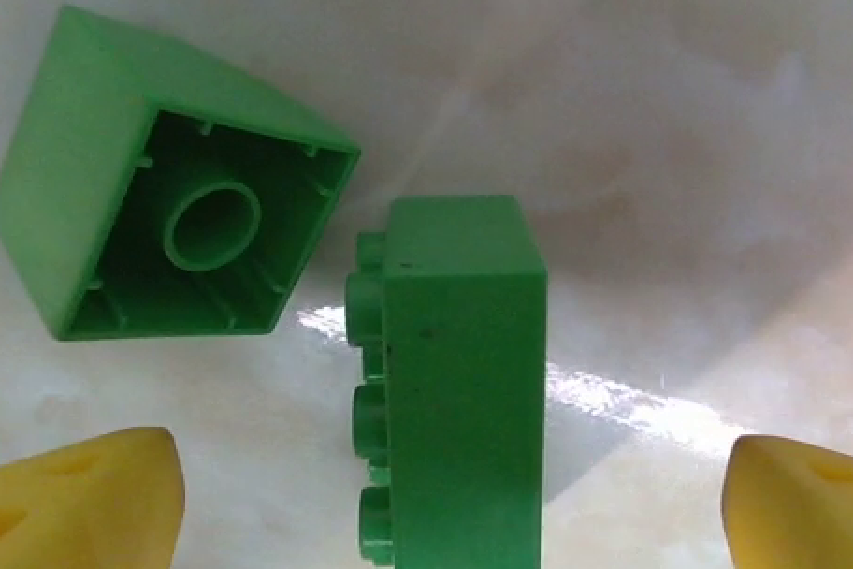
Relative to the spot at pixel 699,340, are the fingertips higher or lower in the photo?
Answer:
Lower.
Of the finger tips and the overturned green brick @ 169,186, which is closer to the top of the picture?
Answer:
The overturned green brick @ 169,186.
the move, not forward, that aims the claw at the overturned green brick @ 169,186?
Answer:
Left by 0.034 meters / up by 0.035 meters.
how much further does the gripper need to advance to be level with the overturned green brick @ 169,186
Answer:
0.010 meters.
